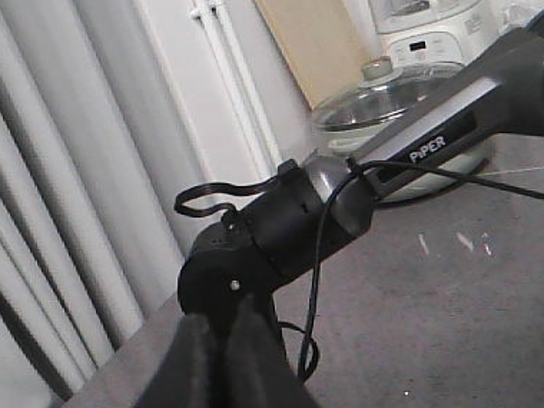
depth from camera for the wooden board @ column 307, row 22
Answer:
1366 mm
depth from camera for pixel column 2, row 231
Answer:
818 mm
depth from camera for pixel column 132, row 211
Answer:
1008 mm
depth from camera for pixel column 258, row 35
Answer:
1276 mm
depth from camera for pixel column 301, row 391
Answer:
85 mm
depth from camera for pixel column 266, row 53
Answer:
1292 mm
